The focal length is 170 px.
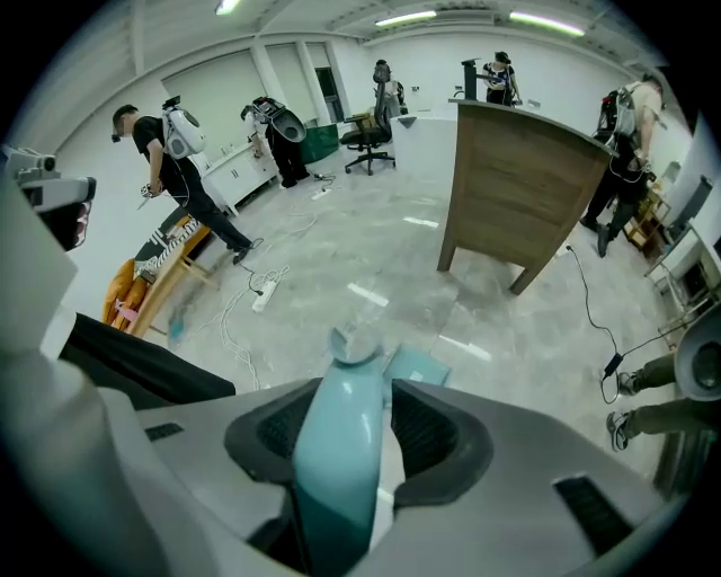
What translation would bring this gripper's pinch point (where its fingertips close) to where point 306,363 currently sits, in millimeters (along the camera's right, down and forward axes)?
(-248, 264, 665)

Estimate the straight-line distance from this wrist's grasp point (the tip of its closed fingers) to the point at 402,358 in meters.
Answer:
0.63

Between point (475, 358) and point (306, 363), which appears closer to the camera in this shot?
point (475, 358)

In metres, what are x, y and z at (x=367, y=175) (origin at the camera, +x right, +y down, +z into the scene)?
(0.088, -1.405, 1.717)

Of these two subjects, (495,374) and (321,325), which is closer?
(495,374)

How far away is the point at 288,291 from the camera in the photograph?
103.5cm

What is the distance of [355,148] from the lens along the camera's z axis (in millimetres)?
2592

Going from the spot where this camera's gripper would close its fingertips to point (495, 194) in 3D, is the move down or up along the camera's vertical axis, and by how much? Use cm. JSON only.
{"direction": "up", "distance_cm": 38.9}

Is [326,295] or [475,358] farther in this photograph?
[326,295]

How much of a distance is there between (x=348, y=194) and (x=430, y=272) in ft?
3.96

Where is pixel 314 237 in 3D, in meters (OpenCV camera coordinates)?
(-0.354, -0.471, 1.271)

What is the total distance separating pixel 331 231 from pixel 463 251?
0.93m

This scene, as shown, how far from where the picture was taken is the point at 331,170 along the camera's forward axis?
82.13 inches

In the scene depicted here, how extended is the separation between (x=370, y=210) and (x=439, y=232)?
0.60m

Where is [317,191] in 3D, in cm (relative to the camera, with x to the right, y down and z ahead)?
(-50.0, -123.8, 176.7)

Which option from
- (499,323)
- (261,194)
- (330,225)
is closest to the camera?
(499,323)

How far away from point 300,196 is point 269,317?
5.154 feet

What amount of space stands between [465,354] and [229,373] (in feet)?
4.17

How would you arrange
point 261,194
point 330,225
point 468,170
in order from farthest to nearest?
point 261,194 → point 330,225 → point 468,170

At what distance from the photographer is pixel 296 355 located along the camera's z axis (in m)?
0.80

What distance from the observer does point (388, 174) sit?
163.0 centimetres

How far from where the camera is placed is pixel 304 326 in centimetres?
87.8

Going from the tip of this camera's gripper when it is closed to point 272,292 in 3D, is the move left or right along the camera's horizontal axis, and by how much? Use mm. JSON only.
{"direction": "left", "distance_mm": 583}

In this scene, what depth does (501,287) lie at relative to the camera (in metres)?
0.73

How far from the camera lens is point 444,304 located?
767 mm

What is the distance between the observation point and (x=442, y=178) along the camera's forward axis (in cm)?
139.0

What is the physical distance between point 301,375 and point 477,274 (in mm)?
1030
